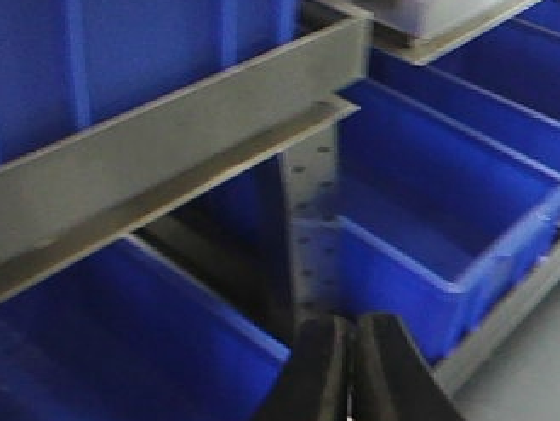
distance from camera to the surface at 402,365?
(A) 100 mm
(B) 48 mm
Answer: A
So how far away from us is the steel shelf rail at 60,195 in this picture?
(A) 593 mm
(B) 873 mm
(C) 274 mm
(D) 403 mm
Answer: A
Which lies at the greater depth: the surface at 528,328 or the surface at 303,314?
(A) the surface at 303,314
(B) the surface at 528,328
Answer: B
how far between the surface at 528,328 and the steel shelf rail at 60,195
(A) 1130 mm
(B) 1873 mm
Answer: A
